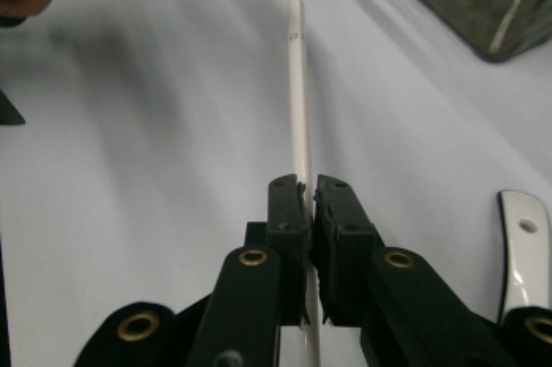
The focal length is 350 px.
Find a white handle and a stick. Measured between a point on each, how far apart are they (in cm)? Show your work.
White handle: at (524, 249), depth: about 12.4 cm
Stick: at (298, 90), depth: about 12.6 cm
Difference across the image: about 10.0 cm
Depth difference = 12.6 - 12.4 = 0.2 cm
Total distance = sqrt(difference across the image^2 + depth difference^2) = sqrt(10.0^2 + 0.2^2) = 10.0 cm
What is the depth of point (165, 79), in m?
0.201
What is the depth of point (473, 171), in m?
0.152
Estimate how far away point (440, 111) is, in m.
0.168
